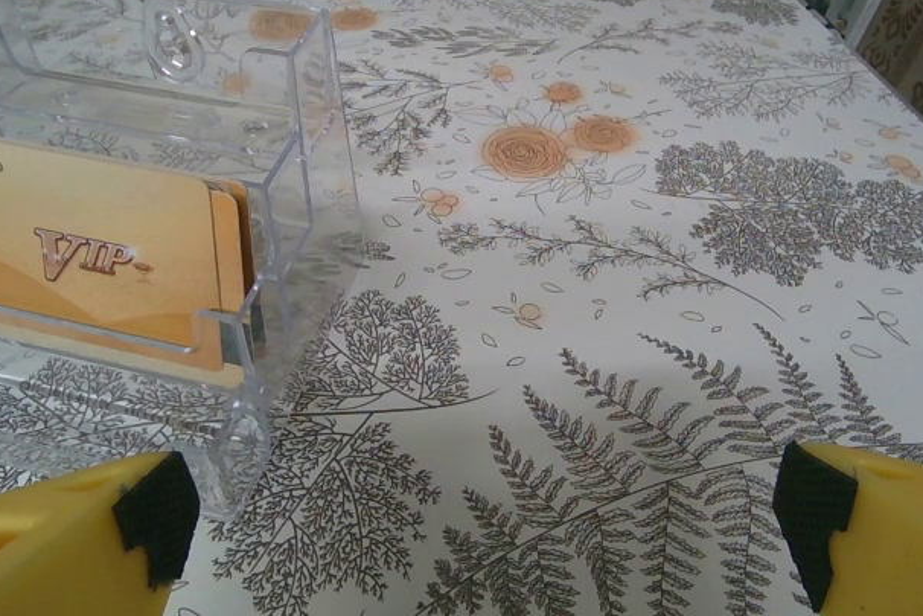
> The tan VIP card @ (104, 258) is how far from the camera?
5.7 inches.
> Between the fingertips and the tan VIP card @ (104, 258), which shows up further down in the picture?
The fingertips.
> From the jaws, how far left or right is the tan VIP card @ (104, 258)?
Left 3.7 inches.
